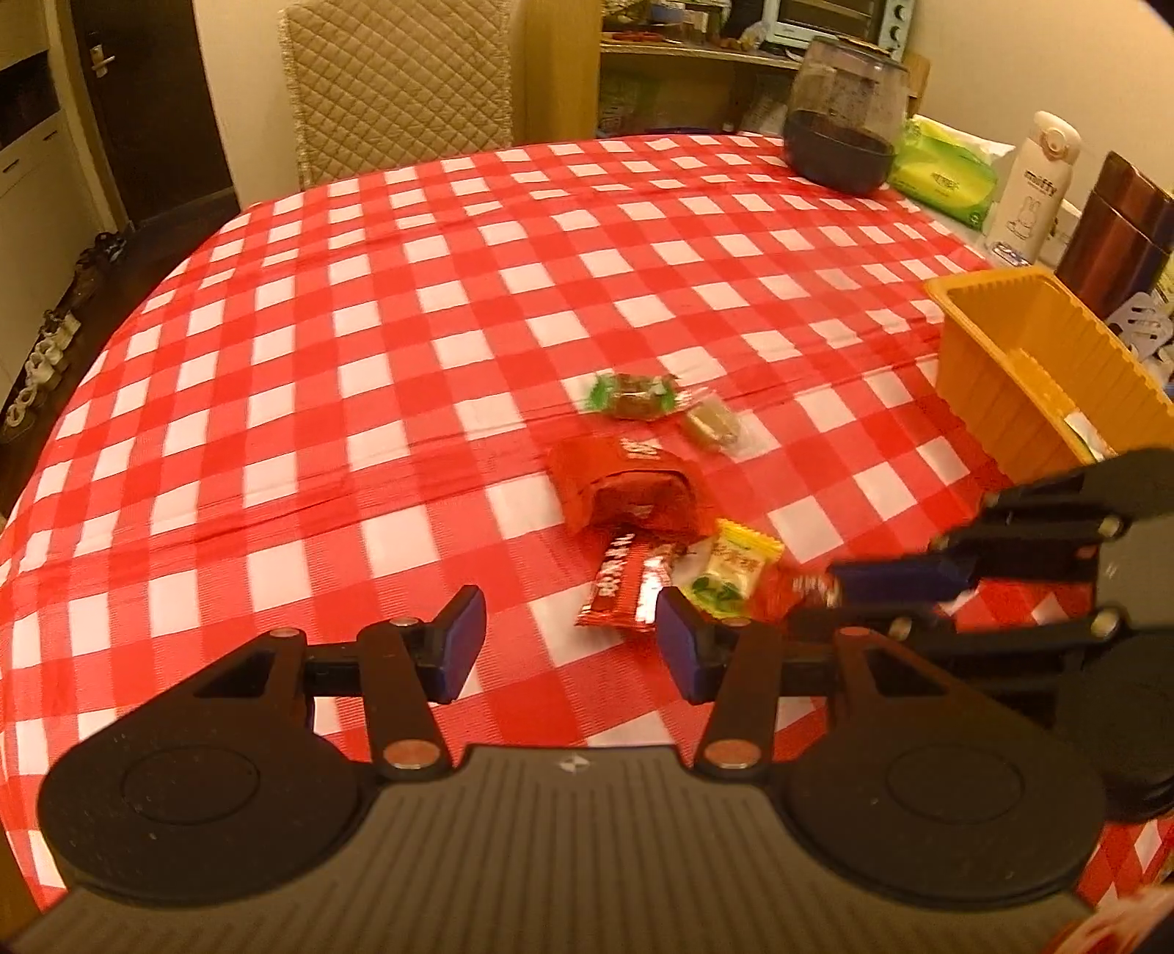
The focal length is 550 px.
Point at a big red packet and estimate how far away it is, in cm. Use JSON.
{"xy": [624, 489], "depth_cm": 20.5}
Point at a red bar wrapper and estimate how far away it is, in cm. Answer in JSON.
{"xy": [624, 588], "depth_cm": 19.4}
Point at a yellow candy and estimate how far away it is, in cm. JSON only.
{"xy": [731, 569], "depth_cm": 20.0}
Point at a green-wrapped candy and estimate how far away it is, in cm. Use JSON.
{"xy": [635, 393], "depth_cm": 25.0}
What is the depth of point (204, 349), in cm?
29.1
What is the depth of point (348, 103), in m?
0.787
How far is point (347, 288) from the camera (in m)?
0.324
